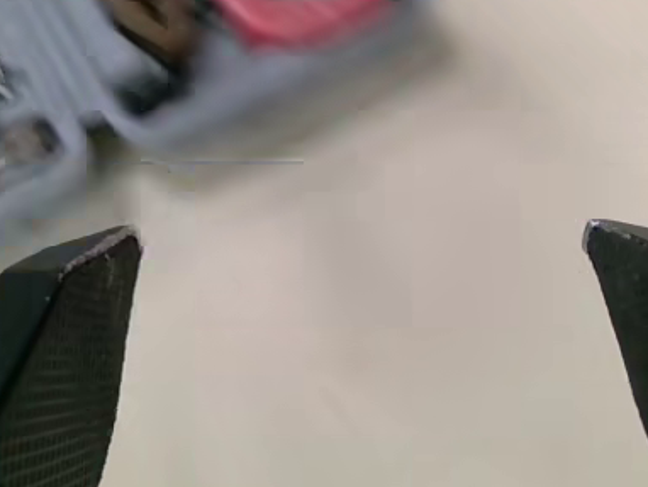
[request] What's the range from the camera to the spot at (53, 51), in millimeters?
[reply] 215 millimeters
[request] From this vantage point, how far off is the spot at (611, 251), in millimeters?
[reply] 95 millimeters
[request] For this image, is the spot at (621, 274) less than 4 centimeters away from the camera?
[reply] no
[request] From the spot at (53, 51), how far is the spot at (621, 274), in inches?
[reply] 7.6 inches
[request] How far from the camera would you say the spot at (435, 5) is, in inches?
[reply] 8.5 inches
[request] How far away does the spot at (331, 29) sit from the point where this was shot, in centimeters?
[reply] 20.8 centimeters
